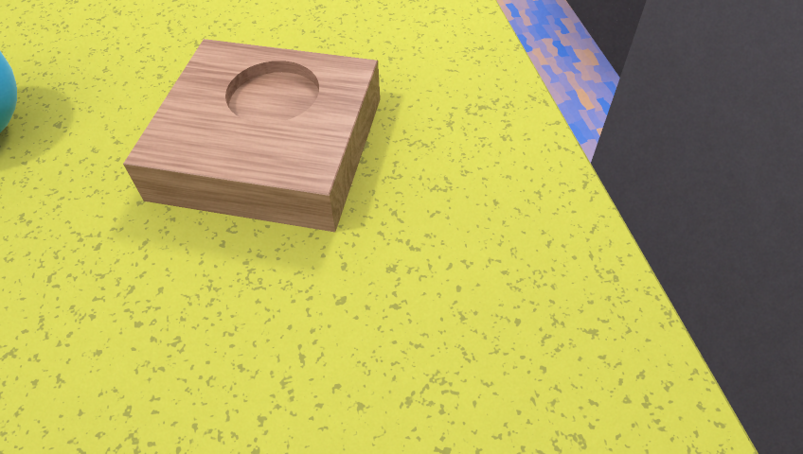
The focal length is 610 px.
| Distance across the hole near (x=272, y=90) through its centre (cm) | 5 |
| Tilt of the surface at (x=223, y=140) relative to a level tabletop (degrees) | 0 |
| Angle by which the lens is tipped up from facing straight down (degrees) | 37 |
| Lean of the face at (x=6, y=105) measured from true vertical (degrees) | 16 |
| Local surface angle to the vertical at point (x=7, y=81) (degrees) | 1 |
